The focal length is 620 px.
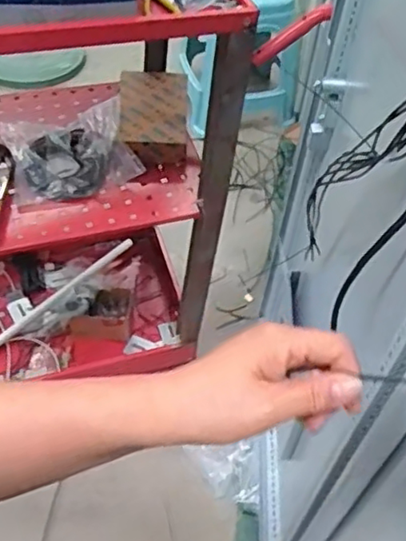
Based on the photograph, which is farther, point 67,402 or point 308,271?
point 308,271

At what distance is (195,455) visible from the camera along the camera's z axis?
134.4 centimetres

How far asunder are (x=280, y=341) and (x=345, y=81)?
0.577 meters

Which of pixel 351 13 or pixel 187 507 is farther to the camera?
pixel 187 507

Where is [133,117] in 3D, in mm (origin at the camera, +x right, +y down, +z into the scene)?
(-121, -269, 1081)

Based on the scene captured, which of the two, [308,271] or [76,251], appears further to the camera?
[76,251]

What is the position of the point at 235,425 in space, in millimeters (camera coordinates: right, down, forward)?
(19, 91, 376)

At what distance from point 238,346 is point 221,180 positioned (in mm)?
680

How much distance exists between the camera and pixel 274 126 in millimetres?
2087

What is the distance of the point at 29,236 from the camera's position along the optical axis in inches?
40.21

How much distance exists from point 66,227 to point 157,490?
62.2 cm

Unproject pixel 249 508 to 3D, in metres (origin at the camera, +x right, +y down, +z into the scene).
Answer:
(0.100, 0.498, 1.355)

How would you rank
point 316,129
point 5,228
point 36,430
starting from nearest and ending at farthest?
point 36,430
point 316,129
point 5,228

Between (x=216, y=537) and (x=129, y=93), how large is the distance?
90.3 centimetres

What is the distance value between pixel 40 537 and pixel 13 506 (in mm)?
80

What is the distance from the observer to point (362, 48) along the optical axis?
2.669 feet

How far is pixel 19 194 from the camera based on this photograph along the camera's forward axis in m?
1.044

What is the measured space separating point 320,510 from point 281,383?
63.4 centimetres

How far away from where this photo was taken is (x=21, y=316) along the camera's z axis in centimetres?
146.2

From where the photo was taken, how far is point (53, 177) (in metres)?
1.060

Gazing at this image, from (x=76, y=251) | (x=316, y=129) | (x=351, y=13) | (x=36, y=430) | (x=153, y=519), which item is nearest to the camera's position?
(x=36, y=430)

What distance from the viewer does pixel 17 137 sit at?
1.088m

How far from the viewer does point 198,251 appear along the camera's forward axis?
1.188 metres
